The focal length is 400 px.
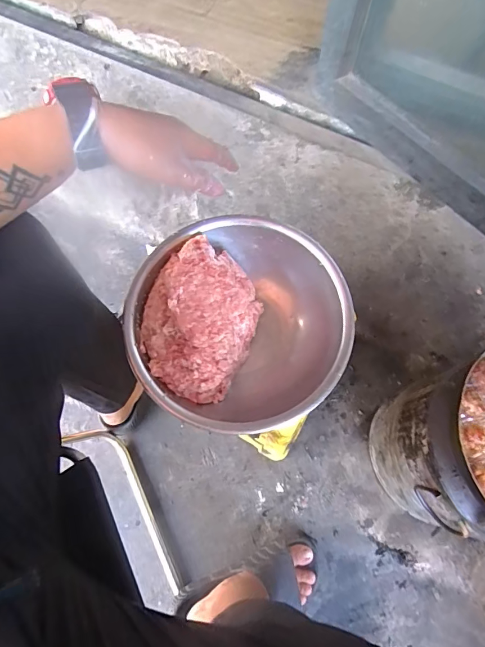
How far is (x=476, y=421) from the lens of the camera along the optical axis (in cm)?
51.2

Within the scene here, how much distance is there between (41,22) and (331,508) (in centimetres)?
143.8

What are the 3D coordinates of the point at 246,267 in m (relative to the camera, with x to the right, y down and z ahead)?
(0.006, -0.090, 0.644)

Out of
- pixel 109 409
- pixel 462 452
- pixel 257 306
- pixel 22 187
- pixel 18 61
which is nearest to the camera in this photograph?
pixel 22 187

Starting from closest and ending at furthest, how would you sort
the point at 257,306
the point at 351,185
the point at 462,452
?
the point at 462,452
the point at 257,306
the point at 351,185

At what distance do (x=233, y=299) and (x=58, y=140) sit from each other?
27.8 cm

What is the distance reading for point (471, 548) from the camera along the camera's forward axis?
757 mm

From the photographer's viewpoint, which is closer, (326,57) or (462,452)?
(462,452)

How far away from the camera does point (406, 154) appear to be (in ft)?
2.650

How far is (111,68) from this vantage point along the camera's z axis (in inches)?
41.45

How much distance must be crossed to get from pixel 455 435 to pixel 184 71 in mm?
1089

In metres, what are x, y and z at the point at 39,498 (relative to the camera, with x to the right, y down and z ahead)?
(-0.213, 0.183, 0.417)

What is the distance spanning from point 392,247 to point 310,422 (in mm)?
427

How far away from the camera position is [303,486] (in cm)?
79.7

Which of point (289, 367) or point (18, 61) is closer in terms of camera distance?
point (289, 367)

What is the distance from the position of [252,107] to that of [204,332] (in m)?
0.716

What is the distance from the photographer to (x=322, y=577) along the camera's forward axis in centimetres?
75.6

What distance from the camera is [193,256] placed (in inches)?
21.84

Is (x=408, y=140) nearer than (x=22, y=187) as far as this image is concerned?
No

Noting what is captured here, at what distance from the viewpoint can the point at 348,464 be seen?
2.669 feet

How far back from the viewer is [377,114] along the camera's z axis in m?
0.840

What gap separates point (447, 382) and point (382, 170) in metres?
0.550

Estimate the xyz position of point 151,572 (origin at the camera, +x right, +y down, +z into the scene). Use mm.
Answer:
(-170, 465, 744)
